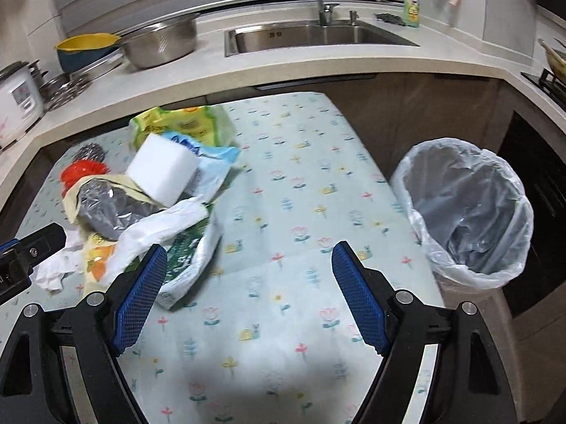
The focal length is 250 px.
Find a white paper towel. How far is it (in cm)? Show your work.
Location: (162, 168)
Endpoints: (146, 193), (177, 143)
Apparent size = √((177 − 146)² + (193 − 143)²) = 59 px
Actual size ≈ 6.8 cm
Distance from the camera = focal length × actual size ÷ apparent size = 250 × 6.8 ÷ 59 = 28.8 cm
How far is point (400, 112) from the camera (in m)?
0.594
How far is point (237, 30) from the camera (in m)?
0.849
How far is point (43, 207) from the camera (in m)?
0.393
